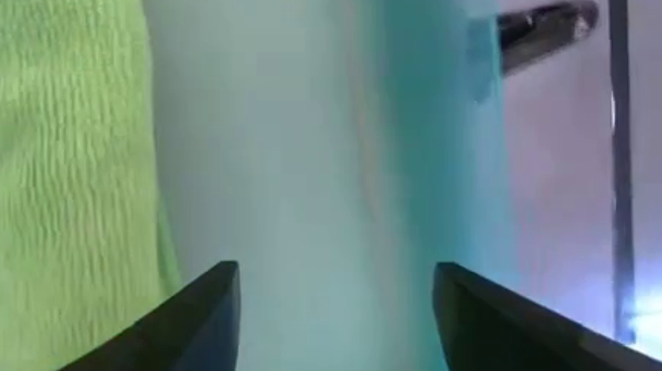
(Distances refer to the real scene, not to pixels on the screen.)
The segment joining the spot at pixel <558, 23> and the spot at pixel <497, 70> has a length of 0.039 meters.
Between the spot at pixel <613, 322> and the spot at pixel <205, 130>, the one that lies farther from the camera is the spot at pixel <613, 322>.
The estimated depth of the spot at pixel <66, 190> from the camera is 0.131 meters.
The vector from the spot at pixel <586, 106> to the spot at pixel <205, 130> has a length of 0.179 meters.
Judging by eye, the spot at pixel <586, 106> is 0.244 meters from the camera.
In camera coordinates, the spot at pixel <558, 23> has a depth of 0.228 meters.
